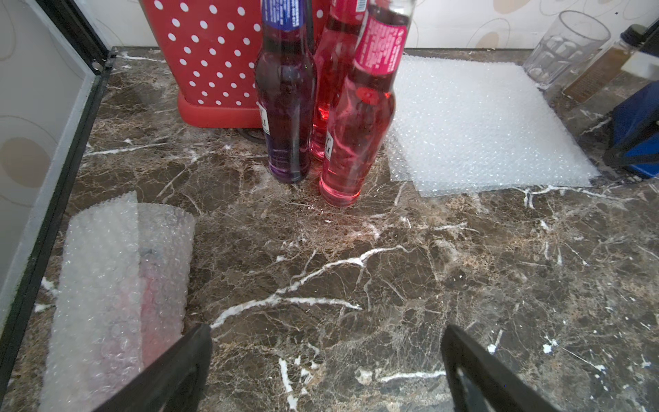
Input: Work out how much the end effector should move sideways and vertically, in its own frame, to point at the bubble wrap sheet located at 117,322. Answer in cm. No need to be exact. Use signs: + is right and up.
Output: (-15, -6)
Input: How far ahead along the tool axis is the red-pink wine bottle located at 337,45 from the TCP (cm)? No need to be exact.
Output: 17
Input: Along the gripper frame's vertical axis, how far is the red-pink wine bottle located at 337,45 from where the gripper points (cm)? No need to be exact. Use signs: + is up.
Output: +11
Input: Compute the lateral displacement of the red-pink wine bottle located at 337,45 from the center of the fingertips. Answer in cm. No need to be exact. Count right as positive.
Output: +1
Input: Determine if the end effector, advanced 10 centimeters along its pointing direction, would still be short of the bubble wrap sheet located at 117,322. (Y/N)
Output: N
